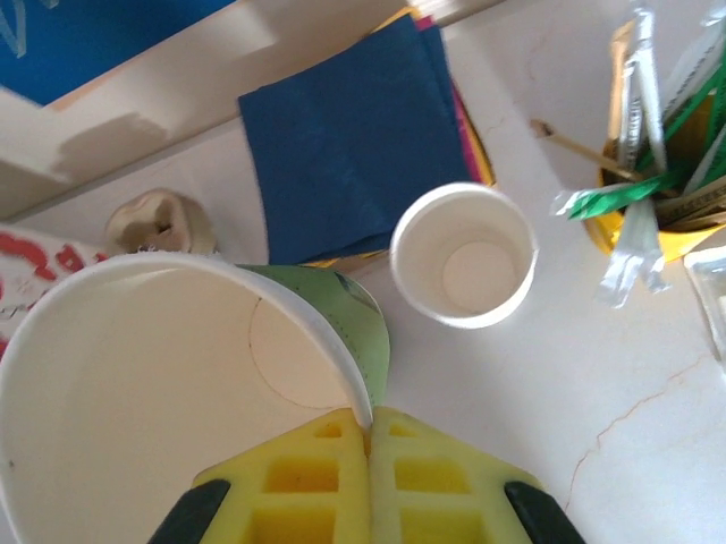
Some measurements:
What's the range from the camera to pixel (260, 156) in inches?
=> approximately 18 inches
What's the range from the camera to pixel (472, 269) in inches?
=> approximately 15 inches
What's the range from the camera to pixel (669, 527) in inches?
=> approximately 13 inches
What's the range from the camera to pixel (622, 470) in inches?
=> approximately 14 inches
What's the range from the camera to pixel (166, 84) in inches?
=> approximately 21 inches
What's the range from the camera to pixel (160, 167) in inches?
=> approximately 24 inches
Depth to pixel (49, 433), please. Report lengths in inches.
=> approximately 4 inches
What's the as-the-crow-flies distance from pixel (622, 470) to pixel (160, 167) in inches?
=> approximately 25 inches
